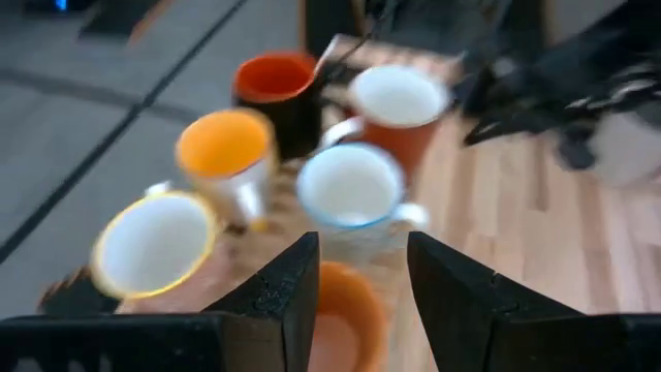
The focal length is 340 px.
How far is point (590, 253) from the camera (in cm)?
39.1
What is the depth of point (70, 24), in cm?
220.8
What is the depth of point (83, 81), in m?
1.83
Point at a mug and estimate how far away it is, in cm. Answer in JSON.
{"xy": [225, 153], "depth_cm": 34.2}
